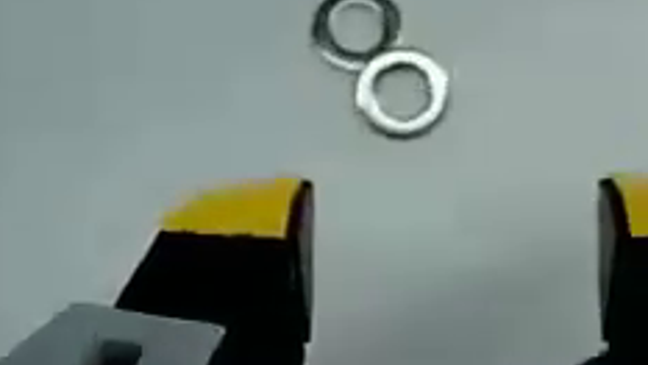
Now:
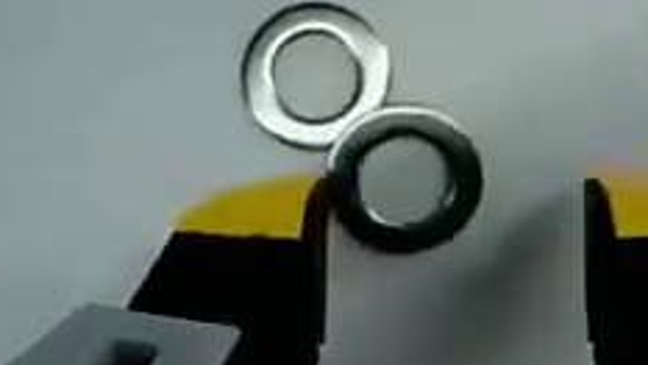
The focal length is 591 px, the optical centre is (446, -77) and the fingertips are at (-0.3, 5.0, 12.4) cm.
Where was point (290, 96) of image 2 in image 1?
[340, 38]
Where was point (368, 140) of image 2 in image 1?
[383, 69]
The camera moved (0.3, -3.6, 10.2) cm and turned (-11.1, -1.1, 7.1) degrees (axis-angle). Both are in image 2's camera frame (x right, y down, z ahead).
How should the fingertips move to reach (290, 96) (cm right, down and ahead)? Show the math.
Same point in image 1: (340, 38)
Lens distortion: small
Corrected for the turn = (340, 38) rotated by (11.1, 1.1, -7.1) degrees = (361, -67)
Shift in y = -67 - 96 = -163 px
Pixels from centre = -67 - (-77) = 10 px
Depth = (focal length · move down - pixels from centre · move ahead) / shift = (591 · (-3.6) - 10 · 10.2) / (-163) = (-2127.6 - 102) / (-163) = -2229.6 / (-163) = 13.7 cm
Right of the camera ≈ -3.8 cm
Down from the camera ≈ 4.2 cm
Offset = (right, down, depth) - fingertips = (-3.8, 4.2, 13.7) - (-0.3, 5.0, 12.4) = (-3.5, -0.8, 1.3) cm
Between the fingers? maybe
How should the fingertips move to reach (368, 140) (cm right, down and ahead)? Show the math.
Same point in image 1: (383, 69)
Lens distortion: small
Corrected for the turn = (383, 69) rotated by (11.1, 1.1, -7.1) degrees = (407, -42)
Shift in y = -42 - 140 = -182 px
Pixels from centre = -42 - (-77) = 35 px
Depth = (focal length · move down - pixels from centre · move ahead) / shift = (591 · (-3.6) - 35 · 10.2) / (-182) = (-2127.6 - 357) / (-182) = -2484.6 / (-182) = 13.7 cm
Right of the camera ≈ -1.9 cm
Down from the camera ≈ 5.3 cm
Offset = (right, down, depth) - fingertips = (-1.9, 5.3, 13.7) - (-0.3, 5.0, 12.4) = (-1.6, 0.3, 1.3) cm
Between the fingers? maybe
